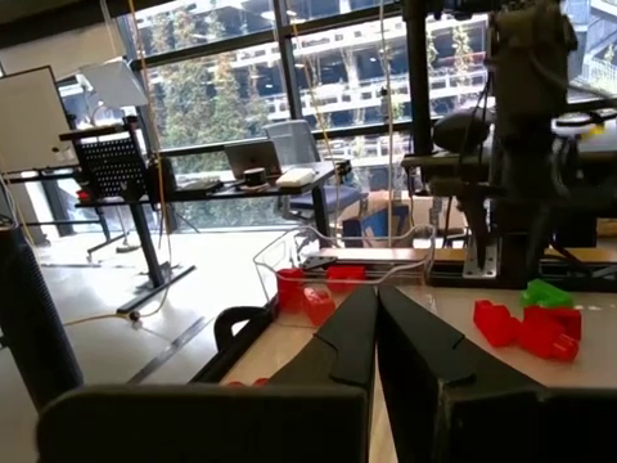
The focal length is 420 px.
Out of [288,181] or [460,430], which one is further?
[288,181]

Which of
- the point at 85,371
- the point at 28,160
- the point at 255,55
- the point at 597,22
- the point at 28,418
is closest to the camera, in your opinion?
the point at 28,418

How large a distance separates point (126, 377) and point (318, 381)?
2297 mm

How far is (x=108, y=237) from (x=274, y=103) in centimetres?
208.6

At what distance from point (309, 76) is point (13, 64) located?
8.762 ft

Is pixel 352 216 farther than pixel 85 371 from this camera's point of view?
Yes

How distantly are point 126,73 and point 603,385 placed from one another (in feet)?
12.43

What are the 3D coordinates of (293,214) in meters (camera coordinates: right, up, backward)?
(-0.112, 0.136, -3.277)

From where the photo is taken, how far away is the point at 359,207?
2955mm

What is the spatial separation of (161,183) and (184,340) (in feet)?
2.83

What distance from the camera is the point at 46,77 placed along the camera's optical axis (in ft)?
11.51

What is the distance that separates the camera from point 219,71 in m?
3.46

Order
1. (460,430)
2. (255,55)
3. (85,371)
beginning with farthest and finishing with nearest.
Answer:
(255,55), (85,371), (460,430)

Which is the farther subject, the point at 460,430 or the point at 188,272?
the point at 188,272

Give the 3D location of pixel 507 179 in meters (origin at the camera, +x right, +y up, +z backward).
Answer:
(0.206, 0.054, -0.421)

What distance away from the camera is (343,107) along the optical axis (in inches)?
129.20

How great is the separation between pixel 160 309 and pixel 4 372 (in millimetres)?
852

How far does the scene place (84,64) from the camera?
3.64 metres

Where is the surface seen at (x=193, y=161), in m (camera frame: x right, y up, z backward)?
(-0.999, 0.611, -3.677)

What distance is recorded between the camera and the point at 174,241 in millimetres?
3732

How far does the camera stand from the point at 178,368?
2.06 m

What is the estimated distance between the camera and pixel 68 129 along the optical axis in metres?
3.58

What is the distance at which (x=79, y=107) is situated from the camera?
145.63 inches
